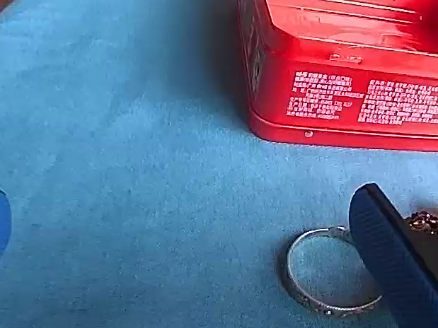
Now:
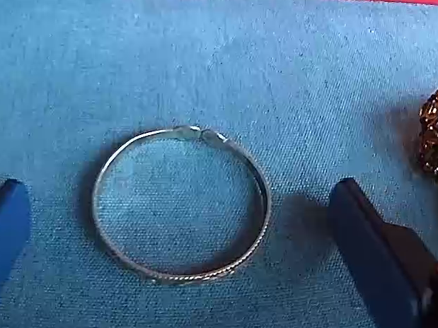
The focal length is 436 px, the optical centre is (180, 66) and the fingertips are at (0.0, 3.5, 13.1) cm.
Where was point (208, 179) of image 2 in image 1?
[347, 259]
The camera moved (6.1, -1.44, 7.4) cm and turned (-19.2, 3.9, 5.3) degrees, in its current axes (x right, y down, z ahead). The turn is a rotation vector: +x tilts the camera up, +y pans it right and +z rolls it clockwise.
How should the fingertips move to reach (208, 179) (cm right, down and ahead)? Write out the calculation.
Same point in image 1: (347, 259)
Lens distortion: too large to triangulate
Estimated depth ≈ 12.2 cm
Right of the camera = (x - centre x) × depth / focal length = (208 - 180) × 12.2 / 436 = 0.8 cm
Down from the camera = (y - centre y) × depth / focal length = (179 - 66) × 12.2 / 436 = 3.2 cm
Offset = (right, down, depth) - fingertips = (0.8, 3.2, 12.2) - (0.0, 3.5, 13.1) = (0.8, -0.3, -0.9) cm
Between the fingers? yes
